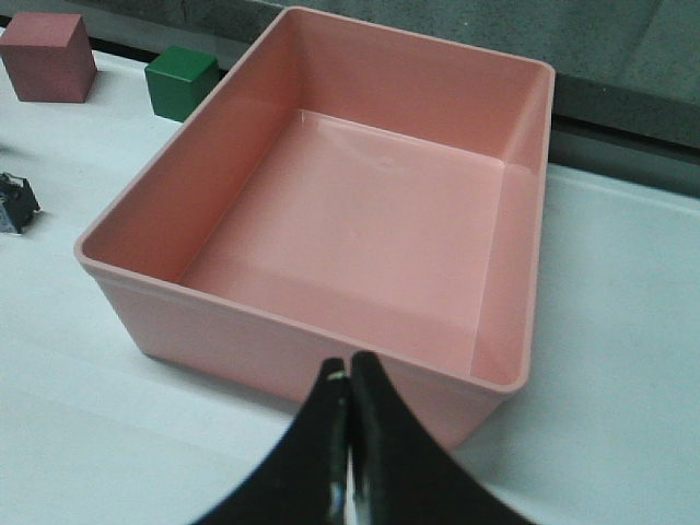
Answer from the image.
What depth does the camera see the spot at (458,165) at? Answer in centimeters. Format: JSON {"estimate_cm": 51.3}
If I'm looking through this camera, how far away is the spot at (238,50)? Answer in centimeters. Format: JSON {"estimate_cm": 53.5}
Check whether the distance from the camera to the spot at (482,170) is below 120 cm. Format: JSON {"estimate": true}
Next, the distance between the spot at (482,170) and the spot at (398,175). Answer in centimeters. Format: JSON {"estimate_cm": 8.3}
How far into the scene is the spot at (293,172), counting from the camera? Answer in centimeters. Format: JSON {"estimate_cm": 48.3}
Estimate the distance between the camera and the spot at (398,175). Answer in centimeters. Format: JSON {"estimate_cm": 49.5}
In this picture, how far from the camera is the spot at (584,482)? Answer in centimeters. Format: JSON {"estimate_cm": 32.7}
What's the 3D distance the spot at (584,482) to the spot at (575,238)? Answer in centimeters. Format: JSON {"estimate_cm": 21.1}
